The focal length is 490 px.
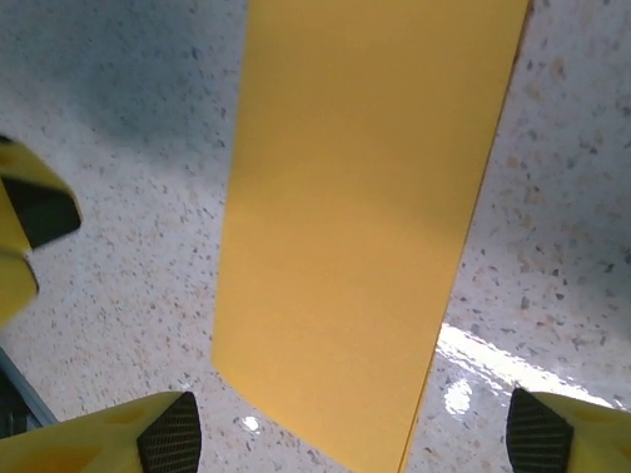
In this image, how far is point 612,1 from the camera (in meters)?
0.100

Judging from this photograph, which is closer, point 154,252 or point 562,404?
point 562,404

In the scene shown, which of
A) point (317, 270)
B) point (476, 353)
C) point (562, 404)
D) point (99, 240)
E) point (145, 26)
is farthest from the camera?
point (99, 240)

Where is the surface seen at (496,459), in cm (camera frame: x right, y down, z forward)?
(5.0, 6.1, 13.1)

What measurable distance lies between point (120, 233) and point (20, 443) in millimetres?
194

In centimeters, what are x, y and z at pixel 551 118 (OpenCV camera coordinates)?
(5.5, -2.8, 11.1)

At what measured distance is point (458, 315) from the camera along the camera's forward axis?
0.438 ft

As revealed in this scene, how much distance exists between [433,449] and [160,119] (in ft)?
0.562

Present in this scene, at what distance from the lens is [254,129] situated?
0.179 meters

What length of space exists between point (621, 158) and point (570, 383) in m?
0.055

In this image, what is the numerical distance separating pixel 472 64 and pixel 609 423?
0.089 metres

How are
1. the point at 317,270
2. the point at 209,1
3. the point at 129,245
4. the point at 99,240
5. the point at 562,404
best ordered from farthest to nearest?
the point at 99,240 > the point at 129,245 > the point at 209,1 > the point at 317,270 > the point at 562,404

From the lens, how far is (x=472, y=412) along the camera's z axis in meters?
0.134

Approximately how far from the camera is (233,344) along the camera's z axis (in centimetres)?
20.3

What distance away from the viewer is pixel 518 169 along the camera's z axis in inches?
4.63

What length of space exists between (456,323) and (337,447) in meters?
0.069

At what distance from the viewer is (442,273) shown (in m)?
0.135

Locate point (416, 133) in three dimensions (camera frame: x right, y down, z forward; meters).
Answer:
(0.028, -0.029, 0.135)

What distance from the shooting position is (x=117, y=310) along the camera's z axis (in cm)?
26.8

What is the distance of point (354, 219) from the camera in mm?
153

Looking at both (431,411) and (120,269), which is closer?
(431,411)

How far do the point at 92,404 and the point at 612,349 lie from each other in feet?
0.962
